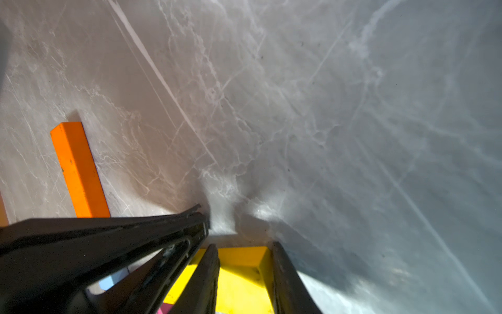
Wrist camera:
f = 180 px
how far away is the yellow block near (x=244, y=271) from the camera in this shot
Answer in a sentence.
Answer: From the lens, the yellow block near (x=244, y=271) is about 3.5in away.
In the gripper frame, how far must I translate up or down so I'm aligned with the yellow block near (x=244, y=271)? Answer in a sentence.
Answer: Seen from the wrist camera, the yellow block near (x=244, y=271) sits off the gripper axis vertically, at 0.1in down.
